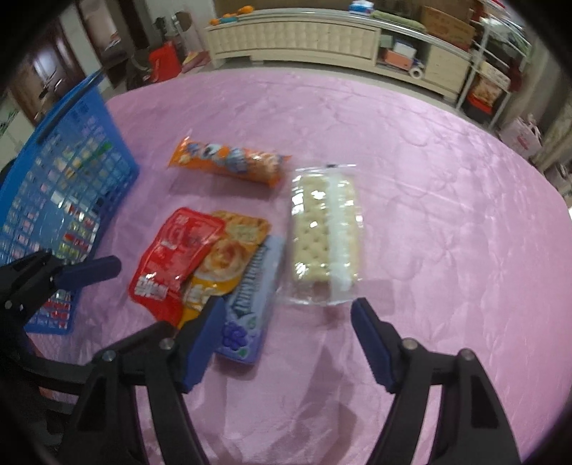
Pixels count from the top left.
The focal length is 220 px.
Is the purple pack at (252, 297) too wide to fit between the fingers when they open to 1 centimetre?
Yep
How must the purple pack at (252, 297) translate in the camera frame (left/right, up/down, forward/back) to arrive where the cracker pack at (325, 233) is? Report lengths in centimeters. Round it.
Right: 5 centimetres, up: 4 centimetres and forward: 2 centimetres
